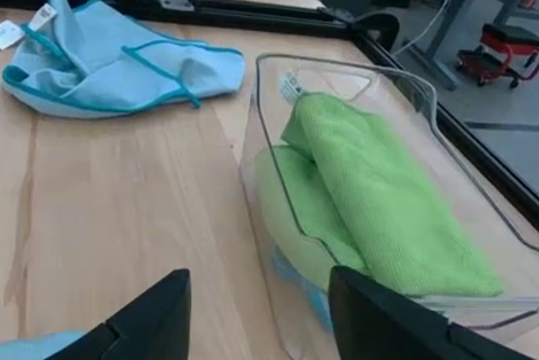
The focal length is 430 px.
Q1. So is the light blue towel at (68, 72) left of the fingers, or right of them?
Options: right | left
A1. left

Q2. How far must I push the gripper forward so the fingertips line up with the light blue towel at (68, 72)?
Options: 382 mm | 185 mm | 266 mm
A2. 382 mm

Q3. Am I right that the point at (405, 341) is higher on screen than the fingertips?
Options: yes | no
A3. no

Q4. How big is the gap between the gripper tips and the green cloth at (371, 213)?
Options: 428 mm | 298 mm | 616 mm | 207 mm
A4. 207 mm

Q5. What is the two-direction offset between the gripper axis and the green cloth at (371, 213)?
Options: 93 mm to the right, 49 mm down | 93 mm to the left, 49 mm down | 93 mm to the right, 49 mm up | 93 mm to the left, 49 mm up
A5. 93 mm to the right, 49 mm down

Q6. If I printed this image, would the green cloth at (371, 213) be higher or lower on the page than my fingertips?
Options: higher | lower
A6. higher

